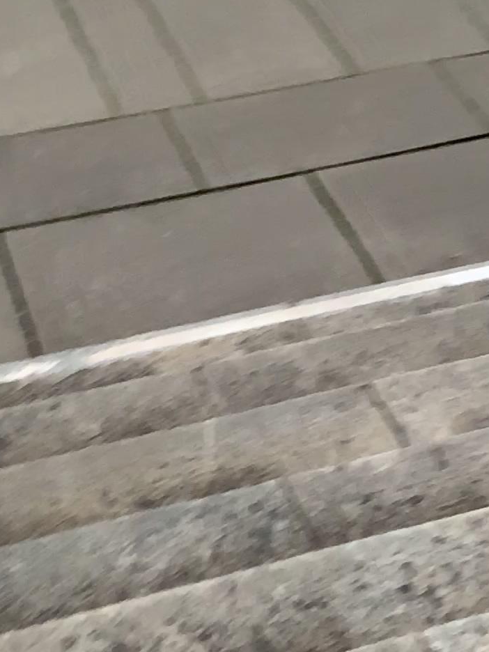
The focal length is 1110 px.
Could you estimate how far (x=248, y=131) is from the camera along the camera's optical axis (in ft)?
16.0

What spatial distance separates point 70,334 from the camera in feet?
12.6

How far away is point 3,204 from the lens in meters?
4.37

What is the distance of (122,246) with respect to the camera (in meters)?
4.22

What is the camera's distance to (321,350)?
3501 millimetres

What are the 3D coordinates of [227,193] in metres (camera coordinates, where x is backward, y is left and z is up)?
(-4.50, 0.07, 0.54)

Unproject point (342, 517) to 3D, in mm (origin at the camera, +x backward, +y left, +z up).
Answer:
(-2652, -232, -457)

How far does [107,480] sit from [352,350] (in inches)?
38.5

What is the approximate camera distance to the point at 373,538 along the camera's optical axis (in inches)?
98.3

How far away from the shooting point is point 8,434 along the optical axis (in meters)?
3.17

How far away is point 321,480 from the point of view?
2790mm

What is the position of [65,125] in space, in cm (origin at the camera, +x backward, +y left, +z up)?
(-484, 79, 88)

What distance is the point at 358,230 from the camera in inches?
172
